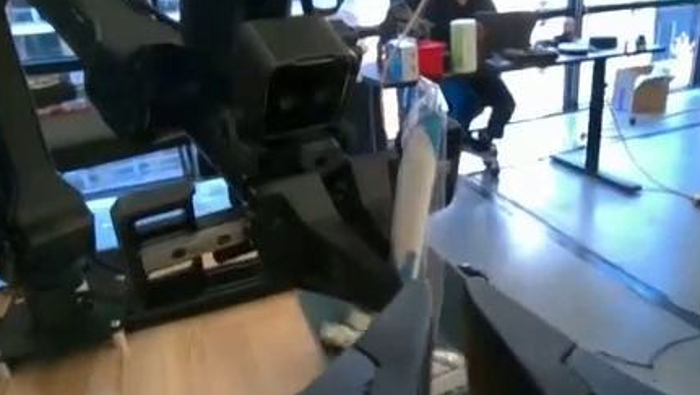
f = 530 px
range point (652, 236) to point (449, 85) (metres): 1.27
farther item, point (645, 116) vs point (432, 33): point (645, 116)
point (268, 296) camera distance (metres): 0.63
